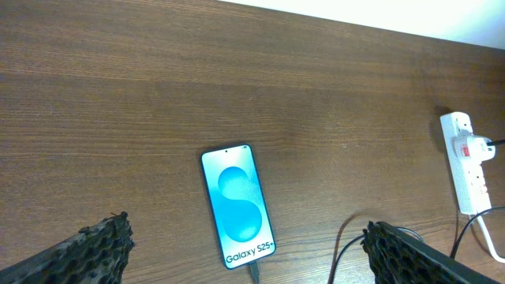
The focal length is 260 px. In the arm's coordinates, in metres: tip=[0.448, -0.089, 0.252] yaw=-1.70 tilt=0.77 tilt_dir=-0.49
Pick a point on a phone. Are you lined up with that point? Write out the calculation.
Phone: at (232, 180)
Going straight down, the gripper lands at: (187, 215)
Gap right in the image ≈ 0.057 m
Gap up in the image ≈ 0.048 m
Image right, in the arm's axes = (cos(yaw), sin(yaw)) = (cos(-1.70), sin(-1.70)) = (-0.129, -0.992)
Image up, in the arm's axes = (-sin(yaw), cos(yaw)) = (0.992, -0.129)
Move = gap right × image right + gap up × image up = 0.057 × (-0.129, -0.992) + 0.048 × (0.992, -0.129) = (0.040, -0.063) m
Goal = tip + move = (0.448, -0.089) + (0.040, -0.063) = (0.488, -0.152) m
Length of the move = √(0.040² + (-0.063)²) = 0.075 m
Lined up (within 0.02 m)? 0.075 ≥ 0.02, so no
